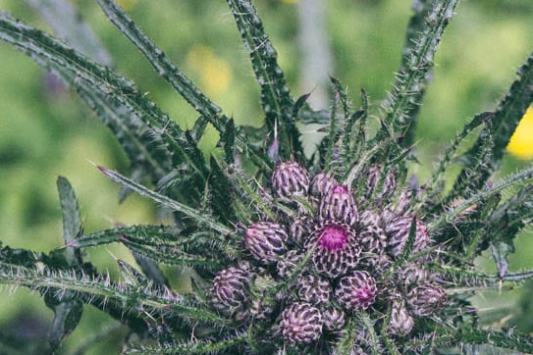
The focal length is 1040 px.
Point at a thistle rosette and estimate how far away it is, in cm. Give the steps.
Position in the image: (334, 269)
Edge pixels: (222, 269), (442, 275)
Size in the image = sqrt((442 - 222)^2 + (275 - 269)^2) = 220 px
True size ≈ 5.6 cm
Depth = focal length * true size / size in the image = 1040 * 5.6 / 220 = 26.5 cm
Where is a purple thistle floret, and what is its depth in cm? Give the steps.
Position in the image: (335, 249)
Edge pixels: (332, 278), (338, 223)
Size in the image = sqrt((338 - 332)^2 + (278 - 223)^2) = 55 px
True size ≈ 1.4 cm
Depth = focal length * true size / size in the image = 1040 * 1.4 / 55 = 26.5 cm
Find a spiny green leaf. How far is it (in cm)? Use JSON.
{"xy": [96, 292], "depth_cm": 25.1}
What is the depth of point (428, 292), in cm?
26.7
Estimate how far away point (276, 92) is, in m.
0.28
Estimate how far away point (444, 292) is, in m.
0.27
